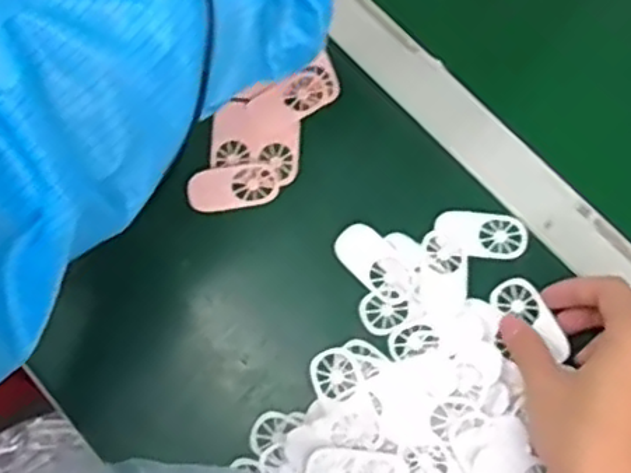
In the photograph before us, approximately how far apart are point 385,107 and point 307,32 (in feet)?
0.39

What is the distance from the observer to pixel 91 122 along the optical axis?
0.36 metres

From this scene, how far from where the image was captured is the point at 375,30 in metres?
0.54

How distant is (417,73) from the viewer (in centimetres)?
54.2

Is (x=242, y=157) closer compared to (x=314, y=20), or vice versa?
(x=314, y=20)

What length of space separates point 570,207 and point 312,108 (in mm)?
183

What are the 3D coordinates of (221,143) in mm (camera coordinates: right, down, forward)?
(-63, -62, 525)

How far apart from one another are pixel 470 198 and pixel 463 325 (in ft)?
0.29

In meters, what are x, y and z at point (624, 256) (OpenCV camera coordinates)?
(0.197, 0.013, 0.501)

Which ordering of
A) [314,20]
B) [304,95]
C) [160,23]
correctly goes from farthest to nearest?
[304,95] > [314,20] > [160,23]

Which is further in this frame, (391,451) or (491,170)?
(491,170)

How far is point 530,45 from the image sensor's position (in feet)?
2.11

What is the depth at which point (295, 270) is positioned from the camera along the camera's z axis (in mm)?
503

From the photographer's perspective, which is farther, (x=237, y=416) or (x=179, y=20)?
(x=237, y=416)

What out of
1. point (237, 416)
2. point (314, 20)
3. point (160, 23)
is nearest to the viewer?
point (160, 23)

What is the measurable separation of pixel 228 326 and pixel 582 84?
13.96 inches

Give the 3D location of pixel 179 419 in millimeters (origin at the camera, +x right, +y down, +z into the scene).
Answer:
(-85, 114, 488)

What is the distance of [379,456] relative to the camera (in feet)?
1.47

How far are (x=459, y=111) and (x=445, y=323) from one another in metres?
0.15

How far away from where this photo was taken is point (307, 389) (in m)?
0.47

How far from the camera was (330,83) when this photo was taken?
21.16 inches

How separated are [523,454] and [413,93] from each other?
0.24 meters

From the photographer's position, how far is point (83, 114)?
361 mm
